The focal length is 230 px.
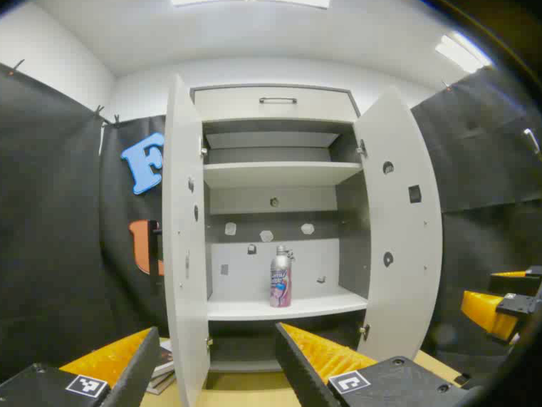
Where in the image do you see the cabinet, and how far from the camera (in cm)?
[277, 103], 63.1 cm

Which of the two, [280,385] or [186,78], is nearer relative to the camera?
[280,385]

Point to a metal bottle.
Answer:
(281, 276)

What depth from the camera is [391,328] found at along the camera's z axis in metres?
0.405

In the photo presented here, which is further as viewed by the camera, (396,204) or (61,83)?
(61,83)

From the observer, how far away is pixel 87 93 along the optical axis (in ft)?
3.653

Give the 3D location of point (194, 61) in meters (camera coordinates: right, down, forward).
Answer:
(-0.557, -1.436, 1.551)

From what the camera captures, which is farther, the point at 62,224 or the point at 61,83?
the point at 61,83

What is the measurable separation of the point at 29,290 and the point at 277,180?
1.044 meters

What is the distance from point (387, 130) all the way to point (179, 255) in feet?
1.797

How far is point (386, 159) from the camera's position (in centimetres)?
50.5

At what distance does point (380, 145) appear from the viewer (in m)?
0.521

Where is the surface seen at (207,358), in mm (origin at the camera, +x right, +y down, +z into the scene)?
(-138, 447, 439)

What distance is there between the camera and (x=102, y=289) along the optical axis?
823 millimetres

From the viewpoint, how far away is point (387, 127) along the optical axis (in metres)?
0.481

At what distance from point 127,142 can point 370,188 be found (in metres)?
1.197

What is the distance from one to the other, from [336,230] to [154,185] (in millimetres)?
886

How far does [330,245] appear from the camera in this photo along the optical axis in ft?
2.711

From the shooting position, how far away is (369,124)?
0.554 meters
